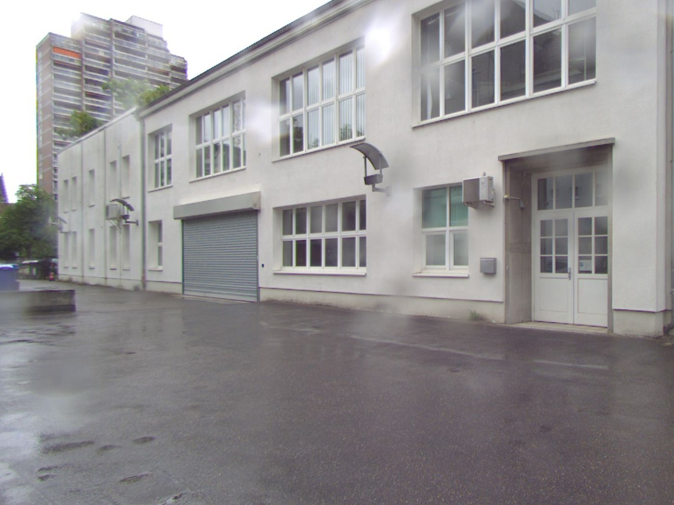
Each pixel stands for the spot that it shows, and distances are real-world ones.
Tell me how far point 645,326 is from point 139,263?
24047 mm

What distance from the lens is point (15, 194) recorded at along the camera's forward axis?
85.6m

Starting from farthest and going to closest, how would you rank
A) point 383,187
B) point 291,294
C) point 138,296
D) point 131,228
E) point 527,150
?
point 131,228, point 138,296, point 291,294, point 383,187, point 527,150

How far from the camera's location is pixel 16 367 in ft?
26.0

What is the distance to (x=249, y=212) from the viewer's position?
64.1 ft

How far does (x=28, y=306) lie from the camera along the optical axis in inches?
560

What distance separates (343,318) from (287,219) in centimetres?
705

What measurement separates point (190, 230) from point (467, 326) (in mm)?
15490

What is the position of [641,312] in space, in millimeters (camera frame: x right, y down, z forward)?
(5466, 1040, 8911)

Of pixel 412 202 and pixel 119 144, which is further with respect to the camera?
pixel 119 144

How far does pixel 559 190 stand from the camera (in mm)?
12828

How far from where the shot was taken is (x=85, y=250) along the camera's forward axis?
34617 millimetres

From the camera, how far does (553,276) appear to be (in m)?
11.1

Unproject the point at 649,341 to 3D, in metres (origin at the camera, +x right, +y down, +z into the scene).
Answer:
(5.36, 1.47, 8.49)

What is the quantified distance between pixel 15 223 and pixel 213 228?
77.3 metres

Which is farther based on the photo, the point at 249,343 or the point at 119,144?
the point at 119,144

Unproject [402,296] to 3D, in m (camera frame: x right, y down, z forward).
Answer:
(1.70, 1.09, 13.56)

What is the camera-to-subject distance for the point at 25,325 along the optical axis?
12.5m

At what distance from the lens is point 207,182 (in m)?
22.0

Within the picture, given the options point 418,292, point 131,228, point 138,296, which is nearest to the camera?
point 418,292

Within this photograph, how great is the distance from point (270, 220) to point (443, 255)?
7.29m

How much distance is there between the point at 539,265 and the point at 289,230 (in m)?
10.4
